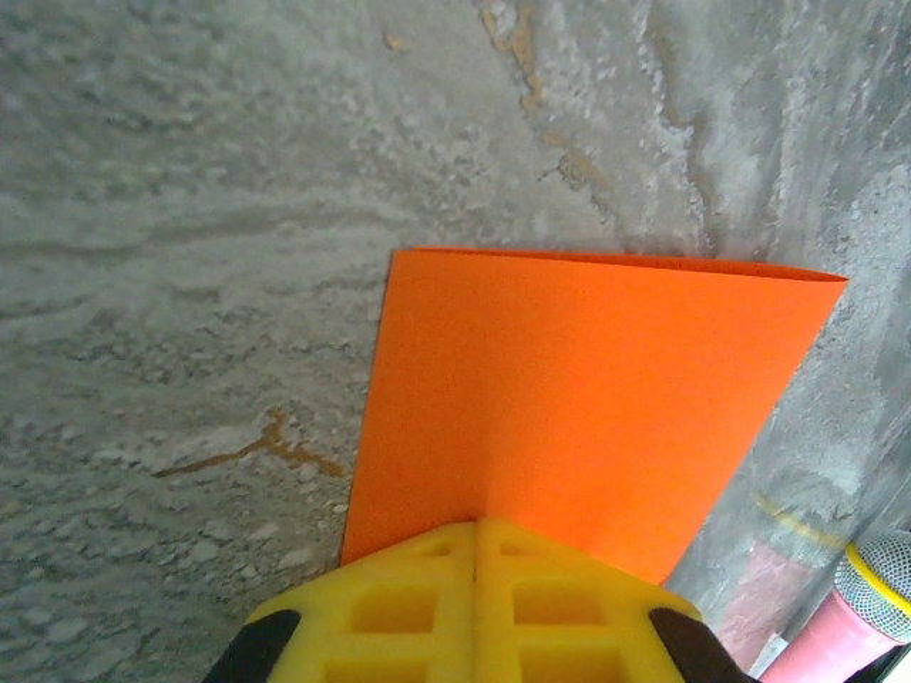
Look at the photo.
lateral correction for the orange sheet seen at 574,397 ... right
end effector to the microphone seen at 861,619 axial (cm) ... 13
the microphone seen at 861,619 sideways correction (cm) ... 21 right
Own-frame vertical end effector shift toward the microphone seen at 861,619 ... down
